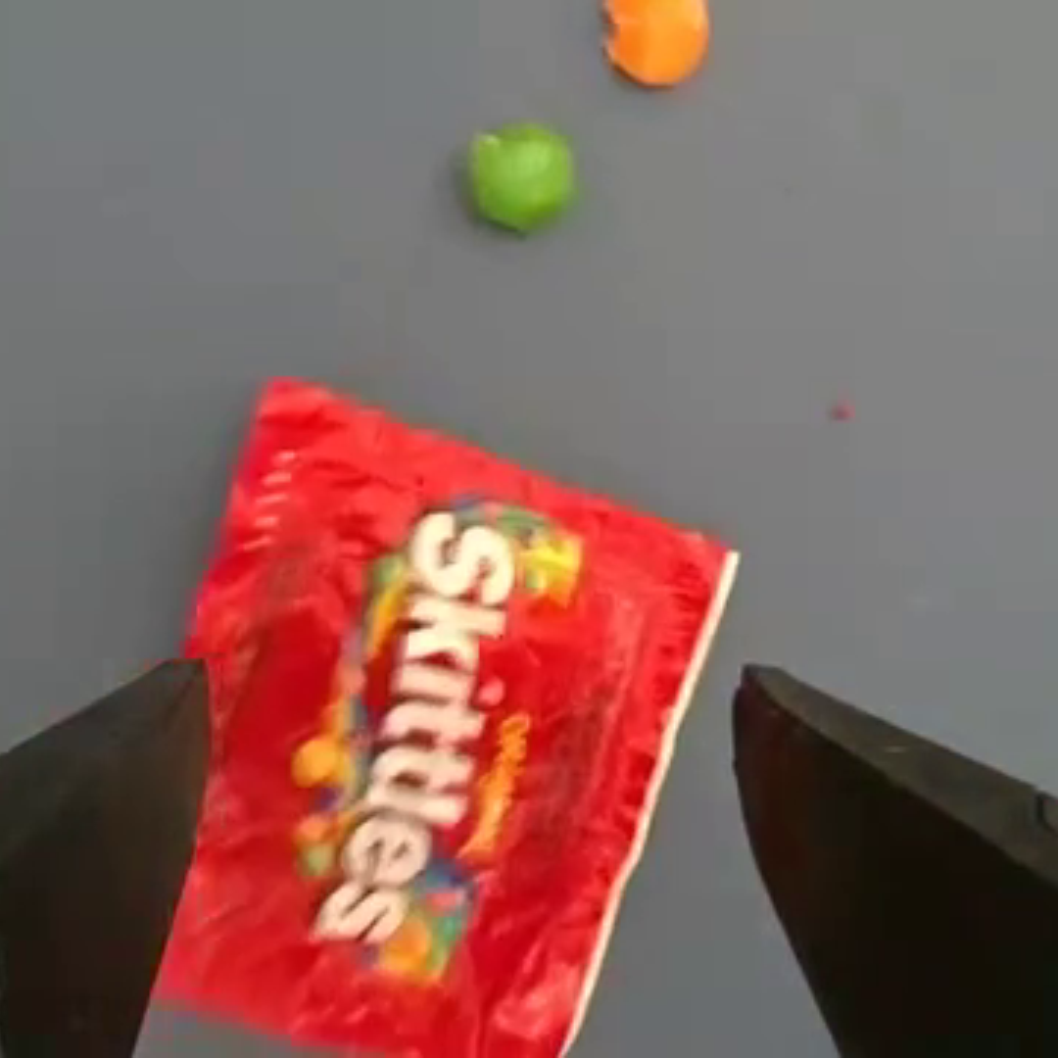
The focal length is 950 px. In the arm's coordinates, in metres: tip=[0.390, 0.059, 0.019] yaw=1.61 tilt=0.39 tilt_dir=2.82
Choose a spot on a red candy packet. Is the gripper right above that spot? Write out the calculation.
Red candy packet: at (459, 618)
Where the gripper would land: (452, 673)
Error right in the image ≈ 0.001 m
Error up in the image ≈ 0.008 m
Image right, in the arm's axes = (cos(yaw), sin(yaw)) = (cos(1.61), sin(1.61)) = (-0.039, 0.999)
Image up, in the arm's axes = (-sin(yaw), cos(yaw)) = (-0.999, -0.039)
Move = error right · image right + error up · image up = 0.001 · (-0.039, 0.999) + 0.008 · (-0.999, -0.039) = (-0.008, 0.001) m
Target = tip + move = (0.390, 0.059) + (-0.008, 0.001) = (0.382, 0.060) m
Distance to move = √((-0.008)² + 0.001²) = 0.008 m
Lined up (within 0.02 m)? 0.008 < 0.02, so yes
